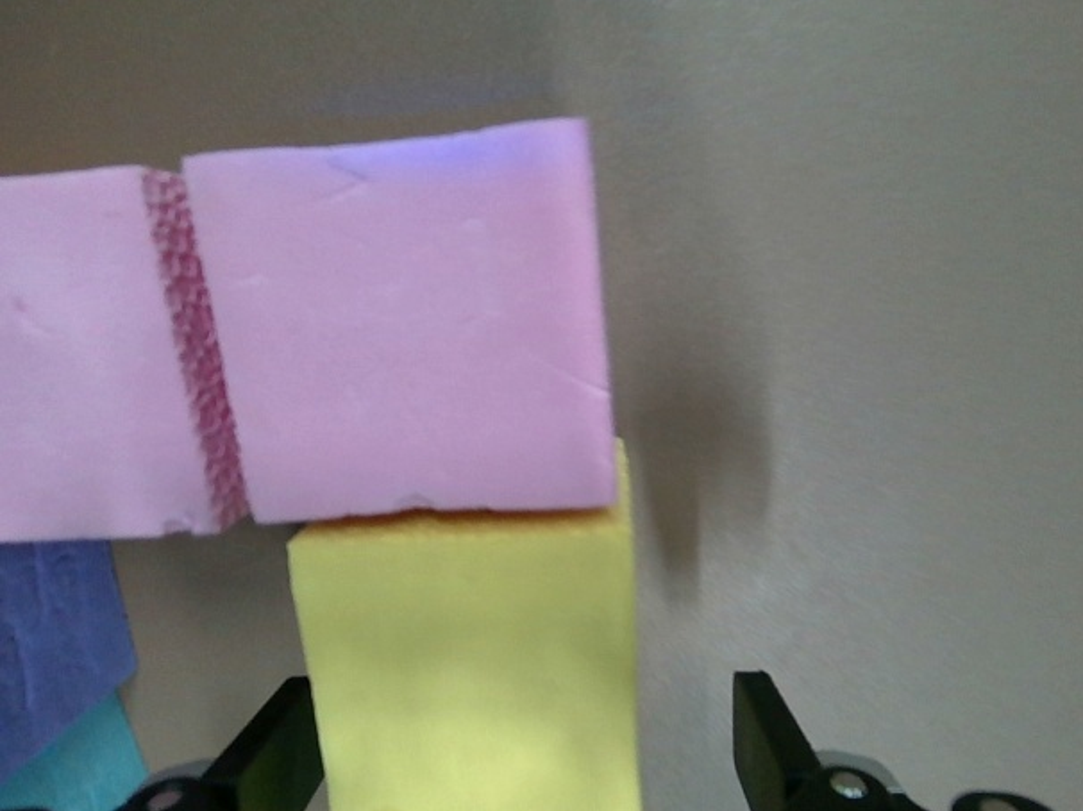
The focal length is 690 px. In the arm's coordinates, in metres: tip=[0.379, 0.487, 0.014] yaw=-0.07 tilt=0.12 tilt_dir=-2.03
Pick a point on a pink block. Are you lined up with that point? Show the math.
Pink block: at (406, 284)
Going straight down, the gripper lands at: (530, 681)
Gap right in the picture ≈ -0.013 m
Gap up in the picture ≈ 0.093 m
Picture right, in the arm's axes = (cos(yaw), sin(yaw)) = (cos(-0.07), sin(-0.07)) = (0.998, -0.070)
Picture up, in the arm's axes = (-sin(yaw), cos(yaw)) = (0.070, 0.998)
Move = gap right × picture right + gap up × picture up = -0.013 × (0.998, -0.070) + 0.093 × (0.070, 0.998) = (-0.006, 0.094) m
New position = tip + move = (0.379, 0.487) + (-0.006, 0.094) = (0.373, 0.581) m
Distance to move = √((-0.006)² + 0.094²) = 0.094 m
Lined up (within 0.02 m)? 0.094 ≥ 0.02, so no
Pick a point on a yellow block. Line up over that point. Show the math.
Yellow block: at (470, 636)
Going straight down, the gripper lands at: (530, 681)
Gap right in the picture ≈ -0.005 m
Gap up in the picture ≈ 0.037 m
Picture right, in the arm's axes = (cos(yaw), sin(yaw)) = (cos(-0.07), sin(-0.07)) = (0.998, -0.070)
Picture up, in the arm's axes = (-sin(yaw), cos(yaw)) = (0.070, 0.998)
Move = gap right × picture right + gap up × picture up = -0.005 × (0.998, -0.070) + 0.037 × (0.070, 0.998) = (-0.002, 0.037) m
New position = tip + move = (0.379, 0.487) + (-0.002, 0.037) = (0.377, 0.524) m
Distance to move = √((-0.002)² + 0.037²) = 0.037 m
Lined up before moving (within 0.02 m)? 0.037 ≥ 0.02, so no
